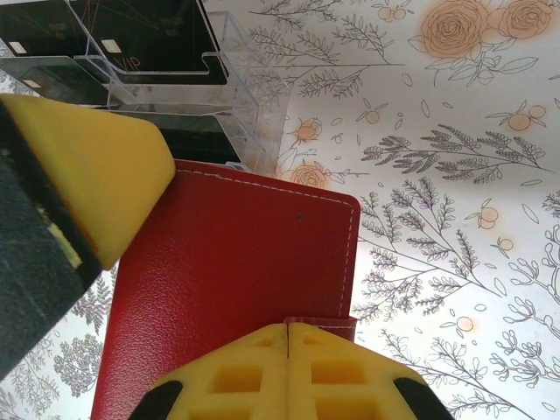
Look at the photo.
Operator: Need depth of point [535, 59] from the camera.
Robot: 8.2 inches
Operator: Estimate the camera's range to point [200, 109].
Robot: 8.4 inches
Operator: What's the range from the camera to the cards at [150, 36]?
Robot: 7.6 inches
Operator: What's the distance between the red card holder at [228, 280] and the cards at [150, 36]?
Robot: 6.5 inches
Operator: From this vantage point, how far off is the red card holder at [228, 280]?
Robot: 3.8 inches
Operator: How distant is point [186, 130] from point [535, 59]?
Robot: 8.8 inches
Operator: dist point [2, 192] to point [183, 222]?
Robot: 1.8 inches
Operator: Calculate the distance from point [200, 109] to point [207, 152].
Robot: 1.4 inches
